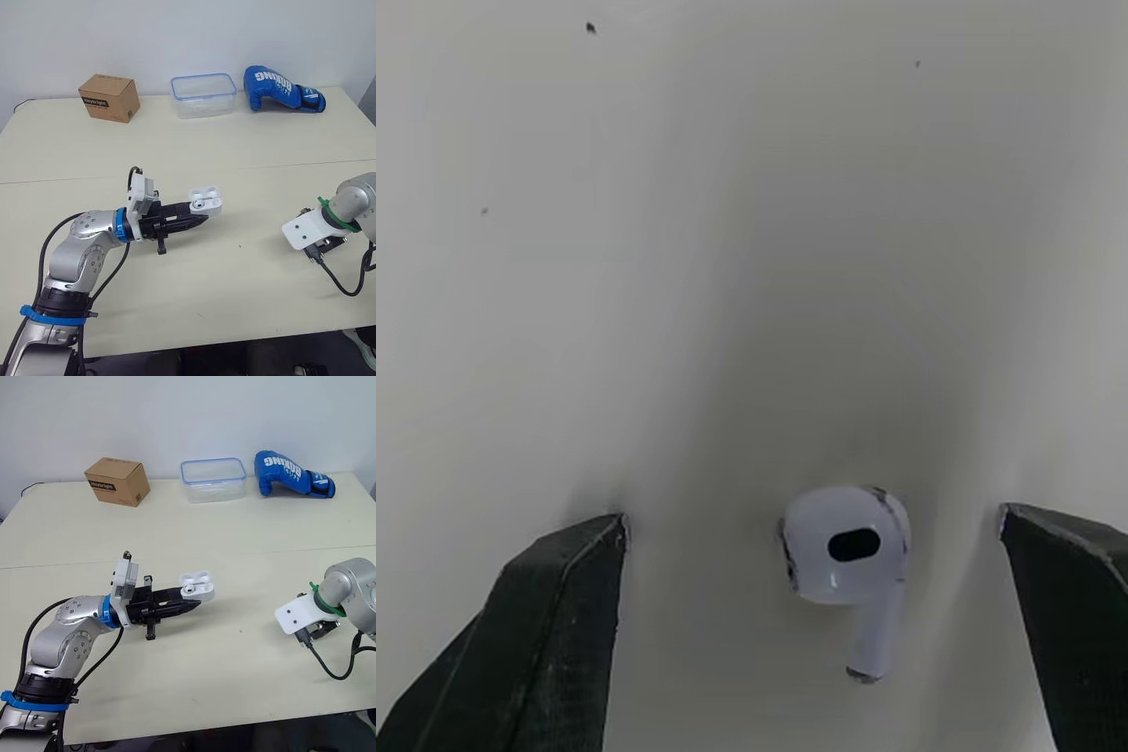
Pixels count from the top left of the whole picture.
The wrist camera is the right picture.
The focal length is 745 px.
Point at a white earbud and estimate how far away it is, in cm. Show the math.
Position in the image: (847, 564)
Edge pixels: (792, 584), (902, 584)
Size in the image = 902 − 792 = 110 px
True size ≈ 1.6 cm
Depth = focal length × true size ÷ size in the image = 745 × 1.6 ÷ 110 = 10.8 cm
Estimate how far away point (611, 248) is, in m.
0.090
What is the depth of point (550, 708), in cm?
6.8
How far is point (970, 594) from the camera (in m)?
0.111
